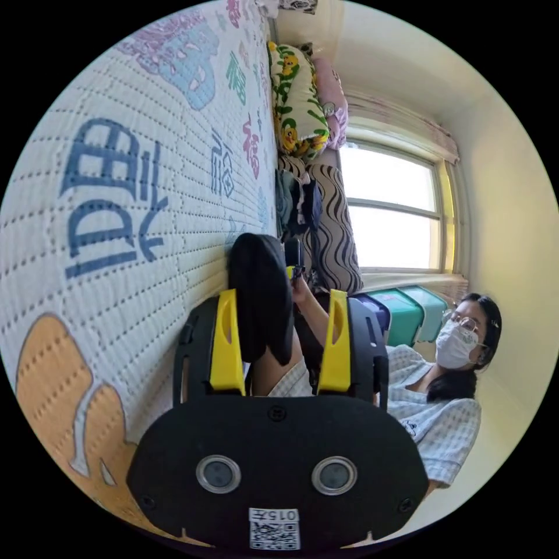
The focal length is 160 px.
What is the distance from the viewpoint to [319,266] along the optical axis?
1185 millimetres

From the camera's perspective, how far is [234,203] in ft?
0.597

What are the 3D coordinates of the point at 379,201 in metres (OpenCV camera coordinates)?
(1.061, -0.896, 1.430)

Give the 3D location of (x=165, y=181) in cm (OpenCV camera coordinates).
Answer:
(-6.6, -5.9, 6.8)

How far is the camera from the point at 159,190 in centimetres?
6.5

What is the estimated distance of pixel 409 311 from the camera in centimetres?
89.8

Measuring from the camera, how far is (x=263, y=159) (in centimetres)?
34.1

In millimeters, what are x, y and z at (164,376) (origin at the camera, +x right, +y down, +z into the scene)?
(-68, 54, 72)

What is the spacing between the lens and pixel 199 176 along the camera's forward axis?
0.330 ft

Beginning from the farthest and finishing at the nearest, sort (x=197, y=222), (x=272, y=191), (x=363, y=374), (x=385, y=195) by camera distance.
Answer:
(x=385, y=195)
(x=272, y=191)
(x=197, y=222)
(x=363, y=374)

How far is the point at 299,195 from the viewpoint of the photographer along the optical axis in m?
0.789

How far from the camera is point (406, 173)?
1.301 meters

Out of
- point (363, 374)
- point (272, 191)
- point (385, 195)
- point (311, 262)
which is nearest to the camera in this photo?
point (363, 374)

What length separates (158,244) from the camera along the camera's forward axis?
0.072m

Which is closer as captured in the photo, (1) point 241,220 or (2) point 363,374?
(2) point 363,374

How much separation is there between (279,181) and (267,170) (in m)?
0.368

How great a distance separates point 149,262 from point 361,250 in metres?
1.850

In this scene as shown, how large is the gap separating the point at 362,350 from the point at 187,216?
134 mm

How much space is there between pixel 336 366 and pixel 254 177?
32.1 centimetres

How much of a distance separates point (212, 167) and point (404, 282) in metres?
1.685

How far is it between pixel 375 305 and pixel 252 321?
1.118 metres

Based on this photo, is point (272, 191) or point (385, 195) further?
point (385, 195)

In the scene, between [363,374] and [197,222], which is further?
[197,222]
